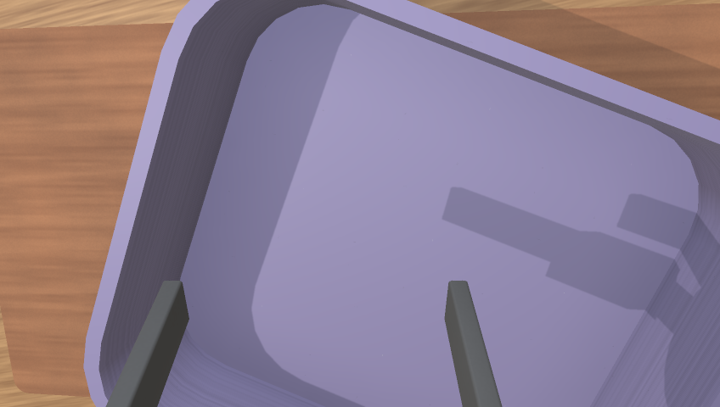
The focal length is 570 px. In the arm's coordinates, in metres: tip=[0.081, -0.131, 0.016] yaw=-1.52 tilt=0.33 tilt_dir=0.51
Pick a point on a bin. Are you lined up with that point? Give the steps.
Bin: pixel (401, 194)
Where the gripper would land: (366, 204)
Error right in the image ~ 0.017 m
Error up in the image ~ 0.005 m
Image right, in the arm's axes = (cos(yaw), sin(yaw)) = (cos(-1.52), sin(-1.52)) = (0.051, -0.999)
Image up, in the arm's axes = (-sin(yaw), cos(yaw)) = (0.999, 0.051)
Move = error right * image right + error up * image up = 0.017 * (0.051, -0.999) + 0.005 * (0.999, 0.051) = (0.006, -0.017) m
Goal = tip + move = (0.081, -0.131) + (0.006, -0.017) = (0.087, -0.148) m
Length of the move = sqrt(0.006**2 + (-0.017)**2) = 0.018 m
Lined up (within 0.02 m)? 0.018 < 0.02, so yes
